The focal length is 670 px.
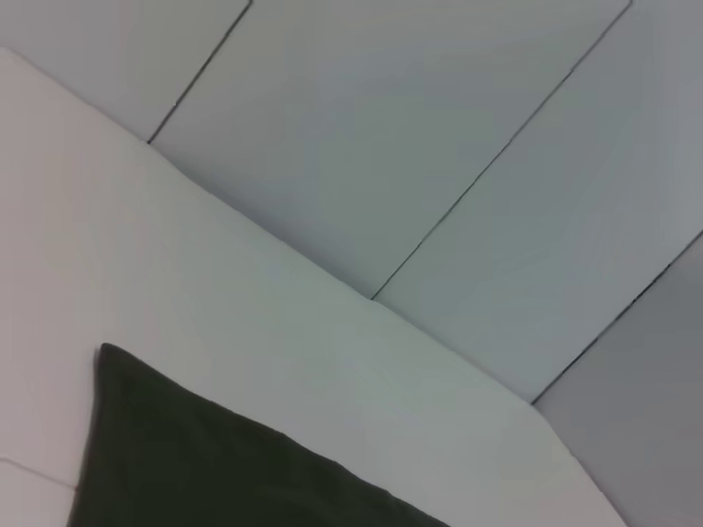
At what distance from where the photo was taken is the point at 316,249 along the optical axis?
963 millimetres

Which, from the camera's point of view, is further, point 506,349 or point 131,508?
point 506,349

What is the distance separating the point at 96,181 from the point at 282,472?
34.7cm

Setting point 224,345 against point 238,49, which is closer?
point 224,345

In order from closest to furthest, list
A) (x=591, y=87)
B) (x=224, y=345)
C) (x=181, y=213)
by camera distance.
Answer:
1. (x=224, y=345)
2. (x=181, y=213)
3. (x=591, y=87)

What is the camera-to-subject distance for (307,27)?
2.713 feet

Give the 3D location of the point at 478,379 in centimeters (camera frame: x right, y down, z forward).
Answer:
(21.5, 17.9, 107.4)

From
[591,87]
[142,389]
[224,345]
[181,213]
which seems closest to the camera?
[142,389]

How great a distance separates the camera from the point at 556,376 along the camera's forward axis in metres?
1.18

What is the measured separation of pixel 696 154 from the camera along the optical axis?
1.04 m

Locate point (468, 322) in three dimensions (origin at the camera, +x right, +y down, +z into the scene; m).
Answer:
(0.202, 0.088, 1.086)

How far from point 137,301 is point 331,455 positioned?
0.19 metres

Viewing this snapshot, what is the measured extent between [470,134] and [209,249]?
0.43 metres

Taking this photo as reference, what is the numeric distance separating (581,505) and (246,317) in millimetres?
557

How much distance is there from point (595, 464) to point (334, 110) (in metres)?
0.68

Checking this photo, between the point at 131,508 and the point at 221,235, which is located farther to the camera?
the point at 221,235

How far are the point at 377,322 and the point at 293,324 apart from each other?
255 mm

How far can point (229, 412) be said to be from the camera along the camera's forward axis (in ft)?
1.50

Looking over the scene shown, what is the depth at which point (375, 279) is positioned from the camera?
1.01 metres

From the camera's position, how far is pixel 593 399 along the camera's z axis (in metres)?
1.11

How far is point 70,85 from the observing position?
786 millimetres

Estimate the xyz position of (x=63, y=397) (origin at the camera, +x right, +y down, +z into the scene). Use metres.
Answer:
(-0.148, 0.069, 0.355)

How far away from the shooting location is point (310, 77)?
854 millimetres
